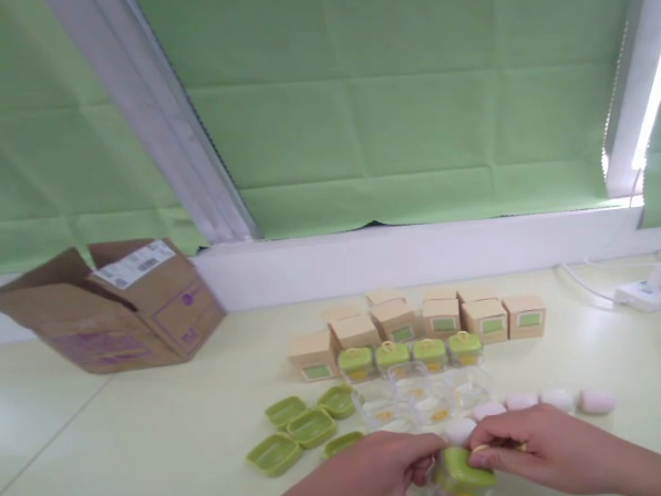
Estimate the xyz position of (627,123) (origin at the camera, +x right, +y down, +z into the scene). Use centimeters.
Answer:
(52.7, -31.0, 59.6)

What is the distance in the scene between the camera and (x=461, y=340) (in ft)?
1.392

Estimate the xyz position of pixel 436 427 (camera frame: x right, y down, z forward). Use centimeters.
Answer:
(10.4, 25.1, 33.6)

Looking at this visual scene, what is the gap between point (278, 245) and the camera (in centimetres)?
73.5

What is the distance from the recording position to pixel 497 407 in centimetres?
31.9

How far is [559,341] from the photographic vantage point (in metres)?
0.427

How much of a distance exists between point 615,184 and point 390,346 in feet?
2.047

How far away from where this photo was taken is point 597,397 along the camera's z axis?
0.953 feet

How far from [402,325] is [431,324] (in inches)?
1.78

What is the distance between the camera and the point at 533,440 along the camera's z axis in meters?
0.202

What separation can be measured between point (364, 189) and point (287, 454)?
1.943 feet

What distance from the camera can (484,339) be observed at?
0.440 m

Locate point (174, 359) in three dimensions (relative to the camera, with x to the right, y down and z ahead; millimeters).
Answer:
(-231, 231, 621)

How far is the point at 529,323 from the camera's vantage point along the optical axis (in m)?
0.434

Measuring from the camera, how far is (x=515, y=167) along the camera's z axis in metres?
0.712

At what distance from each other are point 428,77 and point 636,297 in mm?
598
